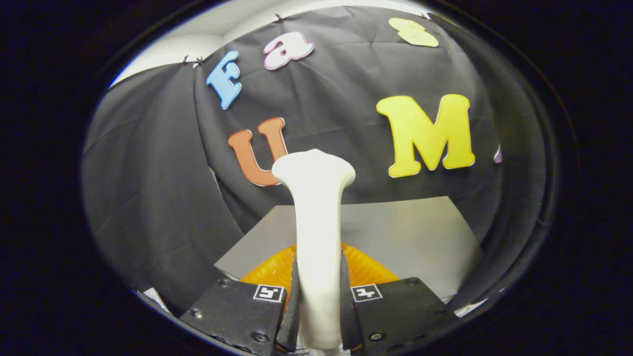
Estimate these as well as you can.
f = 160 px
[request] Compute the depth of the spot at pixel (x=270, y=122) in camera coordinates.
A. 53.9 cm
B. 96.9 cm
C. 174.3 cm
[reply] A. 53.9 cm
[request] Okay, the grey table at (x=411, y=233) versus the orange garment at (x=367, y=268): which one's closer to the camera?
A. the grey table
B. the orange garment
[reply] B. the orange garment
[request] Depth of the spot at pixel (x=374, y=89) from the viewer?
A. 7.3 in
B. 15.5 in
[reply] B. 15.5 in
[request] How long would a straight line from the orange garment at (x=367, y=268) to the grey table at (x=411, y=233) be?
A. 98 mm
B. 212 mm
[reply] B. 212 mm
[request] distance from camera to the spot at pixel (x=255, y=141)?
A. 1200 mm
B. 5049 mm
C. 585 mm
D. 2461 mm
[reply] C. 585 mm
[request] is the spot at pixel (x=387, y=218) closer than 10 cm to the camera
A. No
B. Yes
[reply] A. No
